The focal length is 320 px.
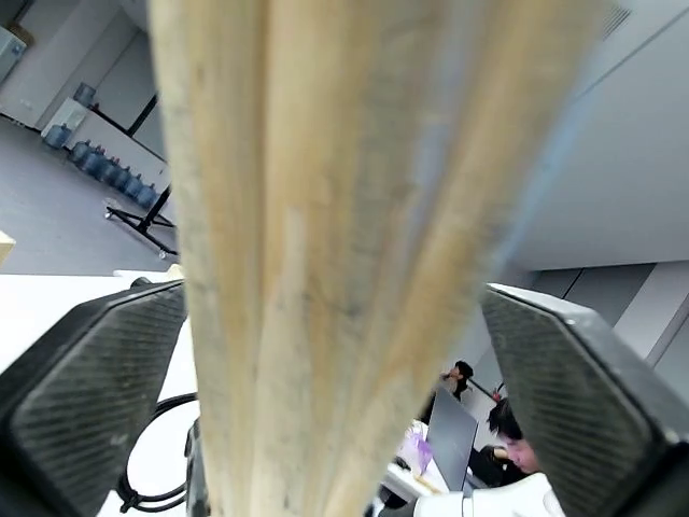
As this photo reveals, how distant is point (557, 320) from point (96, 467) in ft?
0.287

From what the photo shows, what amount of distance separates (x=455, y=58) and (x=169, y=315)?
8.4 centimetres

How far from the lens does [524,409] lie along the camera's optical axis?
0.075m

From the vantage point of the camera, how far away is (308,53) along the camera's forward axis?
0.149ft

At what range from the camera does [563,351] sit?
0.061 m

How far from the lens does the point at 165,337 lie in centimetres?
8.4

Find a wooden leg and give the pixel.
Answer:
(354,214)

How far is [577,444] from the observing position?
5.6 centimetres

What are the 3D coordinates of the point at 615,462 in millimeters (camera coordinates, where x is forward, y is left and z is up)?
(47, -39, -27)

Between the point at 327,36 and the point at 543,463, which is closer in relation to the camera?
the point at 327,36

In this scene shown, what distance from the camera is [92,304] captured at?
0.069 metres

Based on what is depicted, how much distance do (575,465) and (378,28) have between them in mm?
76

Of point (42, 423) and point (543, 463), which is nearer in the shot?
point (42, 423)

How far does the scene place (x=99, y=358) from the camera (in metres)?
0.060

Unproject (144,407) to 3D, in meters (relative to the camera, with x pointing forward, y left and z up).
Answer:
(0.076, 0.046, -0.031)

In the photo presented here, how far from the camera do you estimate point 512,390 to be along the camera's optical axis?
0.263ft

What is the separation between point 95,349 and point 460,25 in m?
0.079

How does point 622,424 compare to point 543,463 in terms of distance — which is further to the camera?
point 543,463
